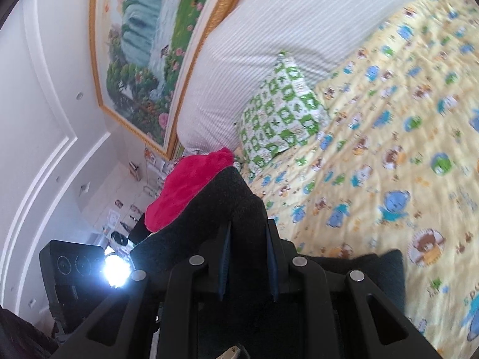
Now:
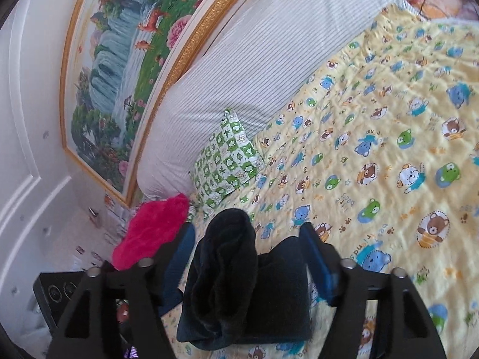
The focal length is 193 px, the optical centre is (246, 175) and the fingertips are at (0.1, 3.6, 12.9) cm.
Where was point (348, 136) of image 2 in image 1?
[455, 101]
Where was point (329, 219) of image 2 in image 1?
[440, 224]
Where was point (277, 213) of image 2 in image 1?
[354, 192]
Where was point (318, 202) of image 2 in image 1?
[421, 190]
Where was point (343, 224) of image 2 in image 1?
[461, 240]
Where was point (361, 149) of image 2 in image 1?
[478, 124]
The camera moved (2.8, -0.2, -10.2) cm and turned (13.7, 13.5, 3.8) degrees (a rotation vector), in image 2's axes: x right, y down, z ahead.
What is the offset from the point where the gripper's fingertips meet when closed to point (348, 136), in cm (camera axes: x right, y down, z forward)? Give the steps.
Same point in image 1: (455, 101)
Lens distortion: too large to triangulate
Depth ≈ 25.8 cm
Right of the camera ≈ 15.4 cm
Down from the camera ≈ -5.9 cm
From the fingertips = (right, down, depth) − fingertips = (15.4, -5.9, 25.8) − (0.1, 3.6, 12.9) = (15.3, -9.5, 12.9) cm
Between the fingers? no
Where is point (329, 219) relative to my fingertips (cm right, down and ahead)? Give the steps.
Same point in image 1: (440, 224)
Lens distortion: too large to triangulate
Depth ≈ 20.6 cm
Right of the camera ≈ 9.7 cm
Down from the camera ≈ 5.2 cm
From the fingertips = (right, down, depth) − fingertips = (9.7, 5.2, 20.6) − (0.1, 3.6, 12.9) = (9.6, 1.6, 7.7) cm
Between the fingers? no
